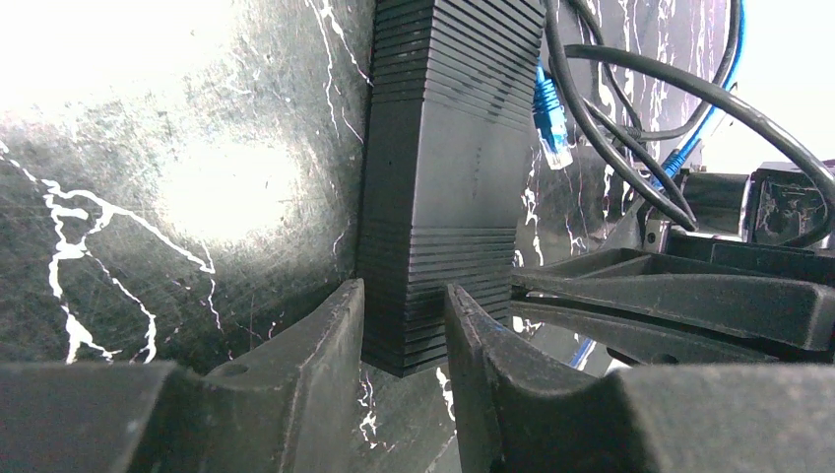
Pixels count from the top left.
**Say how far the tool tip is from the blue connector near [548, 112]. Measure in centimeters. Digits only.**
12.1

